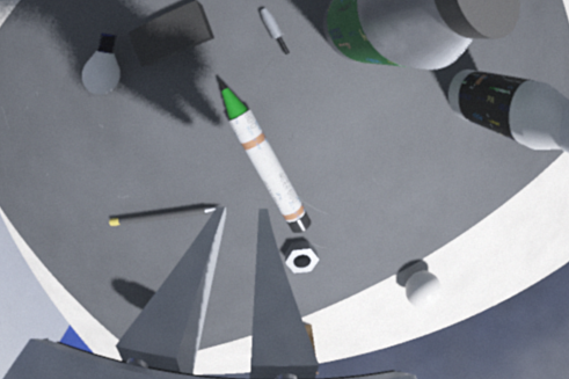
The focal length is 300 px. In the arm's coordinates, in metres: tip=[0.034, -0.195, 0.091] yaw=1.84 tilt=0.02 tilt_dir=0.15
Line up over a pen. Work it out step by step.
Pen: pixel (161, 216)
Going straight down, the gripper lands at: (250, 160)
Gap right in the picture ≈ -0.077 m
Gap up in the picture ≈ -0.052 m
Picture right, in the arm's axes = (cos(yaw), sin(yaw)) = (cos(1.84), sin(1.84)) = (-0.266, 0.964)
Picture up, in the arm's axes = (-sin(yaw), cos(yaw)) = (-0.964, -0.266)
Move = gap right × picture right + gap up × picture up = -0.077 × (-0.266, 0.964) + (-0.052) × (-0.964, -0.266) = (0.071, -0.060) m
New position = tip + move = (0.034, -0.195) + (0.071, -0.060) = (0.105, -0.255) m
Distance to move = √(0.071² + (-0.060)²) = 0.093 m
Lined up before moving (within 0.02 m)? 0.093 ≥ 0.02, so no
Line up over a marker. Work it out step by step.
Marker: pixel (265, 161)
Going straight down, the gripper lands at: (250, 160)
Gap right in the picture ≈ 0.012 m
Gap up in the picture ≈ 0.006 m
Picture right, in the arm's axes = (cos(yaw), sin(yaw)) = (cos(1.84), sin(1.84)) = (-0.266, 0.964)
Picture up, in the arm's axes = (-sin(yaw), cos(yaw)) = (-0.964, -0.266)
Move = gap right × picture right + gap up × picture up = 0.012 × (-0.266, 0.964) + 0.006 × (-0.964, -0.266) = (-0.009, 0.010) m
New position = tip + move = (0.034, -0.195) + (-0.009, 0.010) = (0.025, -0.185) m
Distance to move = √((-0.009)² + 0.010²) = 0.013 m
Lined up before moving (within 0.02 m)? 0.013 < 0.02, so yes
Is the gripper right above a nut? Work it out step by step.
Nut: pixel (303, 262)
Going straight down, the gripper lands at: (250, 160)
Gap right in the picture ≈ 0.050 m
Gap up in the picture ≈ -0.097 m
Picture right, in the arm's axes = (cos(yaw), sin(yaw)) = (cos(1.84), sin(1.84)) = (-0.266, 0.964)
Picture up, in the arm's axes = (-sin(yaw), cos(yaw)) = (-0.964, -0.266)
Move = gap right × picture right + gap up × picture up = 0.050 × (-0.266, 0.964) + (-0.097) × (-0.964, -0.266) = (0.080, 0.074) m
New position = tip + move = (0.034, -0.195) + (0.080, 0.074) = (0.114, -0.121) m
Distance to move = √(0.080² + 0.074²) = 0.109 m
Lined up (within 0.02 m)? 0.109 ≥ 0.02, so no
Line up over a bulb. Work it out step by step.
Bulb: pixel (102, 67)
Going straight down, the gripper lands at: (250, 160)
Gap right in the picture ≈ -0.108 m
Gap up in the picture ≈ 0.075 m
Picture right, in the arm's axes = (cos(yaw), sin(yaw)) = (cos(1.84), sin(1.84)) = (-0.266, 0.964)
Picture up, in the arm's axes = (-sin(yaw), cos(yaw)) = (-0.964, -0.266)
Move = gap right × picture right + gap up × picture up = -0.108 × (-0.266, 0.964) + 0.075 × (-0.964, -0.266) = (-0.044, -0.124) m
New position = tip + move = (0.034, -0.195) + (-0.044, -0.124) = (-0.010, -0.319) m
Distance to move = √((-0.044)² + (-0.124)²) = 0.132 m
Lined up before moving (within 0.02 m)? 0.132 ≥ 0.02, so no
